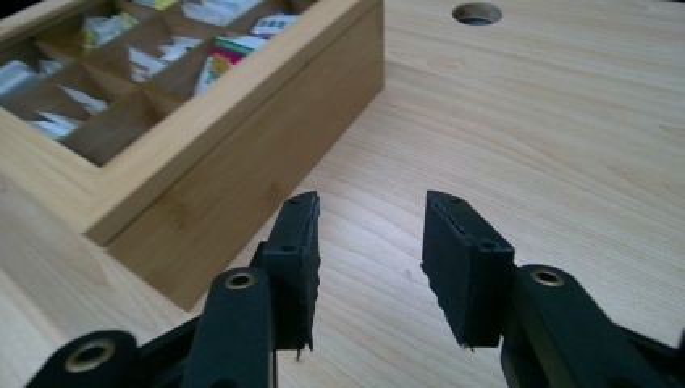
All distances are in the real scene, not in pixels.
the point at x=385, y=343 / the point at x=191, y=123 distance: 143 millimeters
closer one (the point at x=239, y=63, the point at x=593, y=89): The point at x=239, y=63
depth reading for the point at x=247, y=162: 191 millimeters
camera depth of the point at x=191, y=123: 162 millimeters
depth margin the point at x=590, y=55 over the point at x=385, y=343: 122 millimeters
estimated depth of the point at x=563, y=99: 270 millimeters
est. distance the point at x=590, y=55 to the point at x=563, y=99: 69 millimeters
